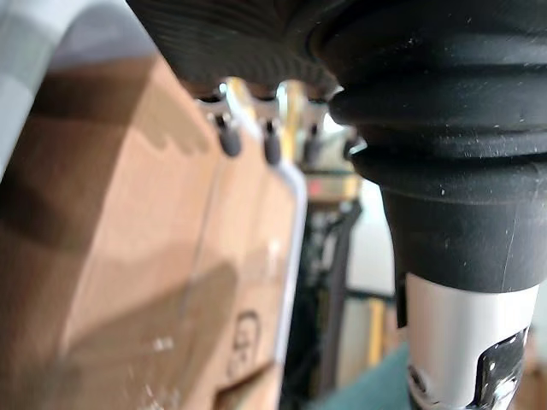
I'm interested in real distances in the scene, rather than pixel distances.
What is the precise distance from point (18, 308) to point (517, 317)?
0.593ft

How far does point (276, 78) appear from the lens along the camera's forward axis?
0.311 ft

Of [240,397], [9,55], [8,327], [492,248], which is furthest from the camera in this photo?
[240,397]

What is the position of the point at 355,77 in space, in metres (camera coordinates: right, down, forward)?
(0.018, -0.032, 0.060)

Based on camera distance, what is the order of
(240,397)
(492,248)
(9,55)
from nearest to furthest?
(492,248), (9,55), (240,397)

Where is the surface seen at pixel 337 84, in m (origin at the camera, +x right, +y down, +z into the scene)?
(0.022, -0.050, 0.097)

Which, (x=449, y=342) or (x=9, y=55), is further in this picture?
(x=9, y=55)

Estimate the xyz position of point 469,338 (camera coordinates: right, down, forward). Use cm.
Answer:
(4.7, 3.1, 6.3)

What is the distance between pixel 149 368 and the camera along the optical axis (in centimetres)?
15.1

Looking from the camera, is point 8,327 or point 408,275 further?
point 8,327

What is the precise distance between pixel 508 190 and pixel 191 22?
0.275 feet

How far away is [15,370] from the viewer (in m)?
0.107

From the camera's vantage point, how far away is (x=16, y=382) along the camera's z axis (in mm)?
106

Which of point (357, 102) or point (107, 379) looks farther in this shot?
point (107, 379)

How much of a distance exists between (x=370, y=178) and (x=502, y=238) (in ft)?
0.099

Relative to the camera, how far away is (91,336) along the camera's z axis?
11.7cm

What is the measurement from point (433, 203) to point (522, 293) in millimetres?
30

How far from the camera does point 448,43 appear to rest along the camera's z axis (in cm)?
4.5

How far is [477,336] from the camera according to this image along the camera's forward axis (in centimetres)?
6.3

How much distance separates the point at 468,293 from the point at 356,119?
4.9 centimetres

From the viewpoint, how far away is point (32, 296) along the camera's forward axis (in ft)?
0.370

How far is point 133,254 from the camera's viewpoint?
5.29 inches
